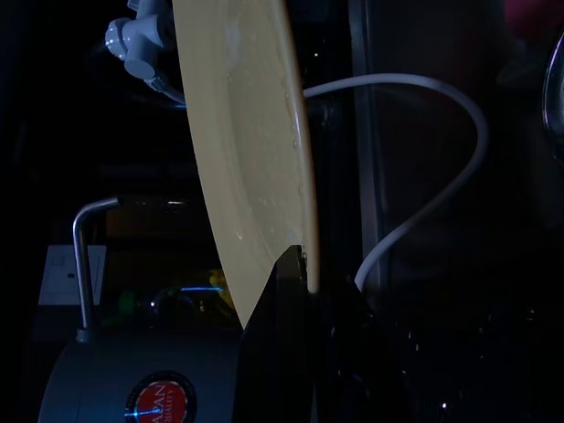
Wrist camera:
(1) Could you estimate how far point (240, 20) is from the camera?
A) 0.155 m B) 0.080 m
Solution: A
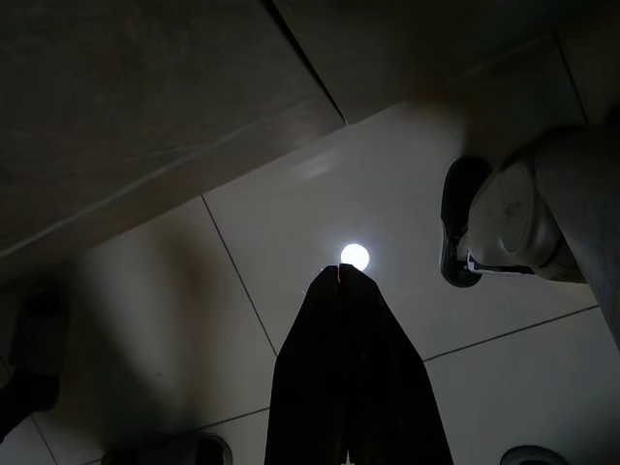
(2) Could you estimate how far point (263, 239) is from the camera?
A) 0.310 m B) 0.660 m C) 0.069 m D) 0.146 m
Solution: B
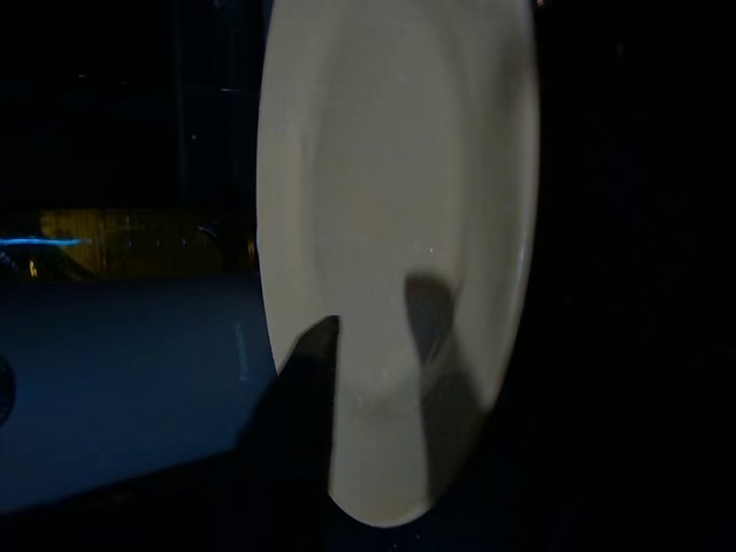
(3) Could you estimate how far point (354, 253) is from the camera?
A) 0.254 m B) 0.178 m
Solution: B
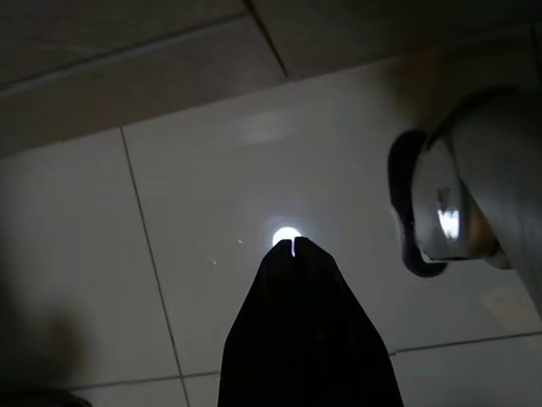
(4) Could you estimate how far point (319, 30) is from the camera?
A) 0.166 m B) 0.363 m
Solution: B
